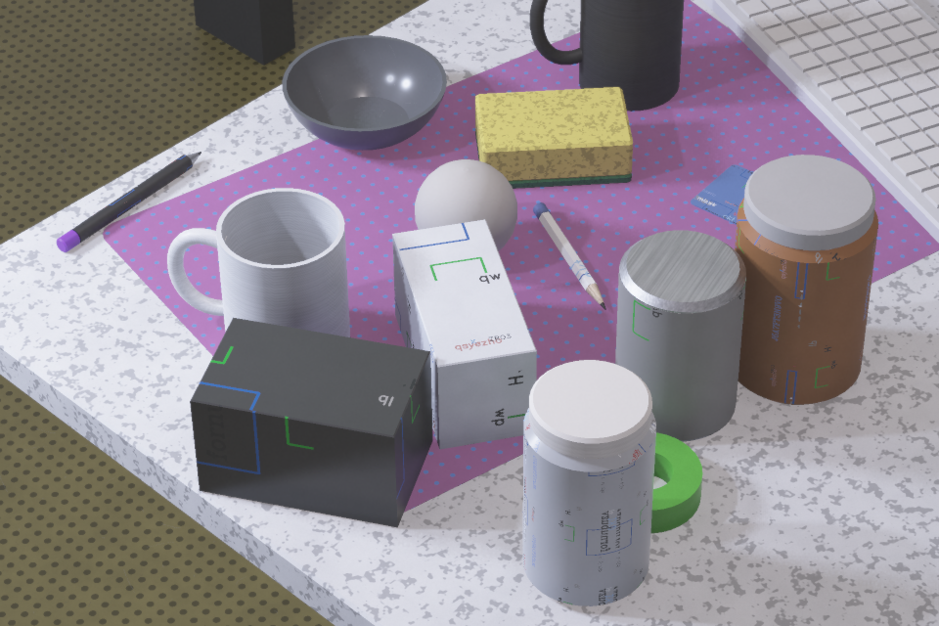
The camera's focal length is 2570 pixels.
From this vantage point, how far off is the sponge @ [556, 137]? Approx. 172 centimeters
How wide is the jar @ [588, 482], for grasping purposes? Approx. 7 centimeters
Can you estimate how long the sponge @ [556, 137] is? Approx. 10 centimeters
What is the real-world size of the jar @ [588, 482] at its longest? Approx. 14 centimeters
